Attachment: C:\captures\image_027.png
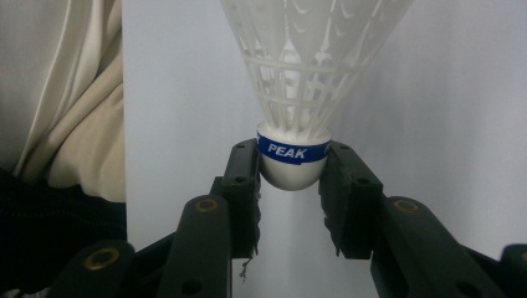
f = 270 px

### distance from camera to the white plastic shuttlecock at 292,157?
7cm from the camera.

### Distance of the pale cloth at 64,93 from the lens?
It's roughly 22cm from the lens.

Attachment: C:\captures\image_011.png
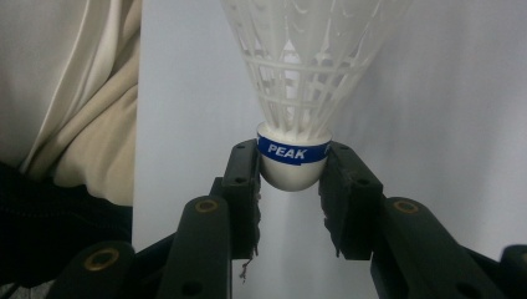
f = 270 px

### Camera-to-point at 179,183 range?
That's 18cm.

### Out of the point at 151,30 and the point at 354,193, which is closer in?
The point at 354,193 is closer.

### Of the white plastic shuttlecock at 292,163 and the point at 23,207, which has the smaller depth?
Looks like the white plastic shuttlecock at 292,163.

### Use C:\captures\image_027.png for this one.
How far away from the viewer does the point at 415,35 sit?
Looks like 16cm.

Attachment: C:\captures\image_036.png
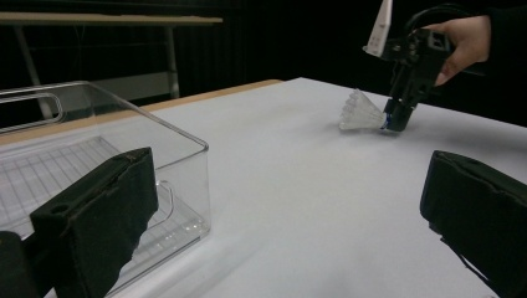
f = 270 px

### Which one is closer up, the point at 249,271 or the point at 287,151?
The point at 249,271 sits closer.

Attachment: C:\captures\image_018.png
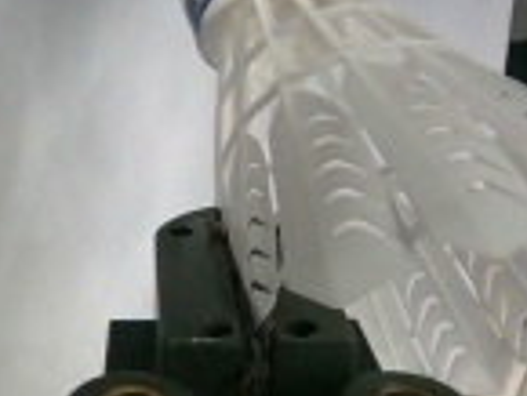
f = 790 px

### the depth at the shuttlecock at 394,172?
9cm.

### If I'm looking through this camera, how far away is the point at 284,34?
9cm, roughly.

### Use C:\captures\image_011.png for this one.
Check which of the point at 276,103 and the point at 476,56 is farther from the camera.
The more distant is the point at 476,56.

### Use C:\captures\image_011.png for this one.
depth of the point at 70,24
About 20cm.

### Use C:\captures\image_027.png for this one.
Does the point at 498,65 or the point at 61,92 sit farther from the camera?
The point at 61,92 is the farther one.

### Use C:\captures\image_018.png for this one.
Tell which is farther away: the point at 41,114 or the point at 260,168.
The point at 41,114 is the more distant one.

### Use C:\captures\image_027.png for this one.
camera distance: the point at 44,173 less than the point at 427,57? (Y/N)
N

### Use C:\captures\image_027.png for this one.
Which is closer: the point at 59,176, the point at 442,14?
the point at 442,14

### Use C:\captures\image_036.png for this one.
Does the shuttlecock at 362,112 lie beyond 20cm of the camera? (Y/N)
Y

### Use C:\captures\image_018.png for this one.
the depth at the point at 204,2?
The depth is 10cm.

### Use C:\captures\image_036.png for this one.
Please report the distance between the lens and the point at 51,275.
It's roughly 6cm from the lens.

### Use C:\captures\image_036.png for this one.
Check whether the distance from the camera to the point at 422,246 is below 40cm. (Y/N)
Y

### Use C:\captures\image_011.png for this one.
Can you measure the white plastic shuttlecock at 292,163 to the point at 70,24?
Straight line: 22cm.

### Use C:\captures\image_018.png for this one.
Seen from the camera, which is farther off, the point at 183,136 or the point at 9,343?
The point at 183,136 is deeper.

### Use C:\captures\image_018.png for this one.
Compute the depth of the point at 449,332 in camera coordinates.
11cm from the camera.

